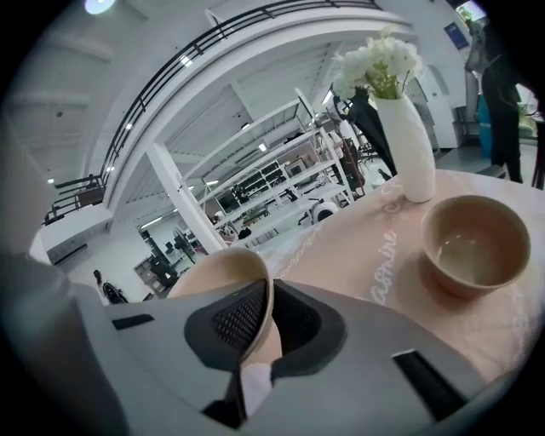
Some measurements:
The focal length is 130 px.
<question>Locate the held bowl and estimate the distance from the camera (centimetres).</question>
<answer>(216, 274), 13 cm</answer>
